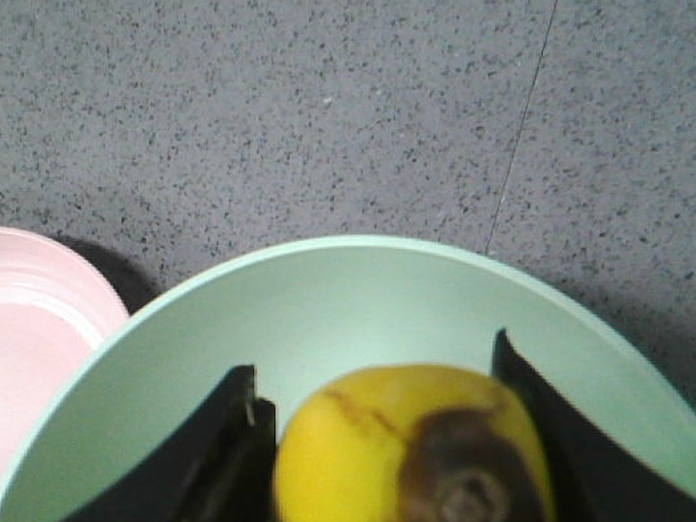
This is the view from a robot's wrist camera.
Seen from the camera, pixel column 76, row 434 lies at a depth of 19.7 cm.
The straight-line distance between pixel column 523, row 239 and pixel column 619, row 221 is 4.0 cm.
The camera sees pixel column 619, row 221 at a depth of 27.3 cm.
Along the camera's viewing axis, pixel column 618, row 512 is 6.9 cm out.
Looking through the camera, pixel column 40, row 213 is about 33.5 cm away.
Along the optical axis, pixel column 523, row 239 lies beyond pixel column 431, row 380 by 18.7 cm.
